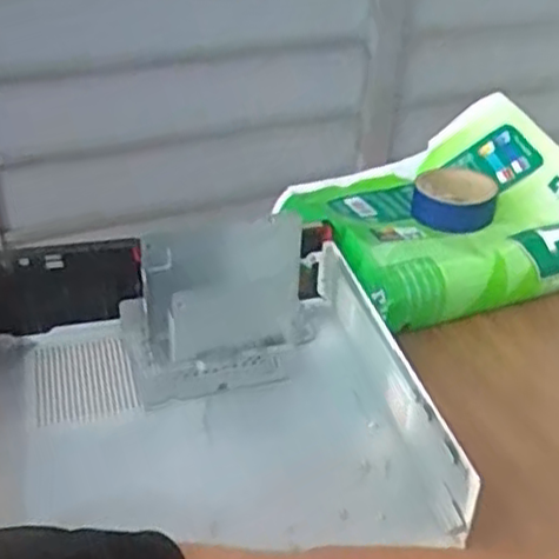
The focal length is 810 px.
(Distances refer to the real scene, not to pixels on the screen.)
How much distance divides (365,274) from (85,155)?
72.7cm

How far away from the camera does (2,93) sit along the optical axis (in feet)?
3.796

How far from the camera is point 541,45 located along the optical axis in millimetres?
1841

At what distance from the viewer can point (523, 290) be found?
2.567 ft

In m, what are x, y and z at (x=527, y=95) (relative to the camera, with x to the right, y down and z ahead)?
(0.568, -0.420, 1.855)

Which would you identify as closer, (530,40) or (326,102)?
(326,102)

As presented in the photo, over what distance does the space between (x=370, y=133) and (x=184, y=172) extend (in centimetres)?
42.1

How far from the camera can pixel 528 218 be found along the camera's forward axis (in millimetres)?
833

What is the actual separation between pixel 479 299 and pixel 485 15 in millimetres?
1180

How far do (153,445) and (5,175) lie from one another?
2.566ft

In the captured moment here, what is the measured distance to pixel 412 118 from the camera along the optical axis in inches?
64.58

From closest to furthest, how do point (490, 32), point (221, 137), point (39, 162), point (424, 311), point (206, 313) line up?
point (206, 313), point (424, 311), point (39, 162), point (221, 137), point (490, 32)

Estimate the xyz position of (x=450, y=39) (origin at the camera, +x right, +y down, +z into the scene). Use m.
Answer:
(0.352, -0.495, 1.686)

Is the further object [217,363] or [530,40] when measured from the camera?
[530,40]

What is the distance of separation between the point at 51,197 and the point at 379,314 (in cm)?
81.5

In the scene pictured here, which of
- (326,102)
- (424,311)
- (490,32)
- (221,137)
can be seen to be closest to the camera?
(424,311)

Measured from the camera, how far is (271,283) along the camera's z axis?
0.651 meters

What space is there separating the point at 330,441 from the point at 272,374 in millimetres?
92

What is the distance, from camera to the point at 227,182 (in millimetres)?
1467

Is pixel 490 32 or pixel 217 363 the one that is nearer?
pixel 217 363

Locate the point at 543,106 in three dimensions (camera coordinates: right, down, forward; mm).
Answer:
(613, -402, 1882)

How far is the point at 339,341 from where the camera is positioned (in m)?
0.741

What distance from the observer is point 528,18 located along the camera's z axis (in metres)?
1.810
